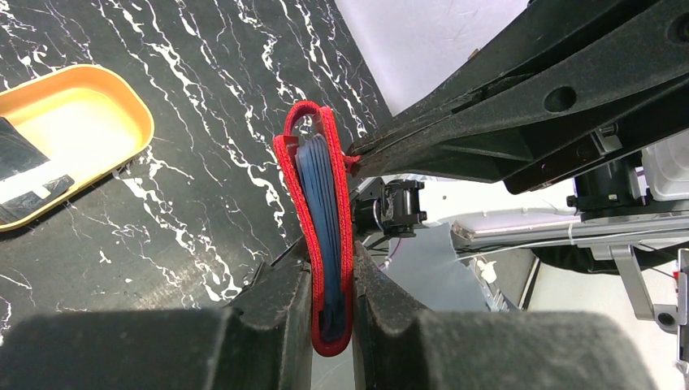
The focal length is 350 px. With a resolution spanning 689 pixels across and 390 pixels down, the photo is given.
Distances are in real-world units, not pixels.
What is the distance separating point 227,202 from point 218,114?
125 millimetres

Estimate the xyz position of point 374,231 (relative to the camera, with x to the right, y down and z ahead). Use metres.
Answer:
(0.063, 0.059, 0.615)

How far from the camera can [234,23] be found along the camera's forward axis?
1.759ft

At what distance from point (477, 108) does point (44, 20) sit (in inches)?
18.36

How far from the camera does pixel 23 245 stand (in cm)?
32.8

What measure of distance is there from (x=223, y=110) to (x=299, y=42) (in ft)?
0.718

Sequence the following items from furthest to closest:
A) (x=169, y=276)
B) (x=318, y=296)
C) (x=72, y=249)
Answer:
(x=169, y=276), (x=72, y=249), (x=318, y=296)

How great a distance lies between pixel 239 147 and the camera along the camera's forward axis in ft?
1.651

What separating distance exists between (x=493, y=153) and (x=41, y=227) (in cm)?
40.7

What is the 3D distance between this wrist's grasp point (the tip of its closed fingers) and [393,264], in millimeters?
562

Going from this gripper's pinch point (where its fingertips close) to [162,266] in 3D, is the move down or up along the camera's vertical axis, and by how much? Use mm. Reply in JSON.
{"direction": "down", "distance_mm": 61}

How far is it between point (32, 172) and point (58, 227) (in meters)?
0.061

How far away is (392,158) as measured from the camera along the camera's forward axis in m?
0.144

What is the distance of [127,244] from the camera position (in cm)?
38.7

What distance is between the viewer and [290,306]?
0.236 feet

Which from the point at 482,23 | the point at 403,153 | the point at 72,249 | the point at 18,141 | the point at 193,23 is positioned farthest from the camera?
the point at 482,23

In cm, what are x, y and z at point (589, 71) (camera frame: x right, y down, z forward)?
(8.0, -4.0, 11.0)

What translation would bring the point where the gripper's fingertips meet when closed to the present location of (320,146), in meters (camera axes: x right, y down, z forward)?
(-0.003, -0.033, -0.043)

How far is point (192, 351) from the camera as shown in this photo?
31mm

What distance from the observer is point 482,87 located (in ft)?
0.423

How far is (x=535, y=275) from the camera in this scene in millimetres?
3146

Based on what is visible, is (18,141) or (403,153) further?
(18,141)

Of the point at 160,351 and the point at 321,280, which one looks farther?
the point at 321,280

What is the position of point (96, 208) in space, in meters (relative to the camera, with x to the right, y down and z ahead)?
(-0.260, 0.011, 0.373)

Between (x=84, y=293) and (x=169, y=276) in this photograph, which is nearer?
(x=84, y=293)

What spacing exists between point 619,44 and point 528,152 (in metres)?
0.055

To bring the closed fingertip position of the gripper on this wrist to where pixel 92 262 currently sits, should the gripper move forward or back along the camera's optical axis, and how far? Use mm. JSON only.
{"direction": "forward", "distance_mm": 212}
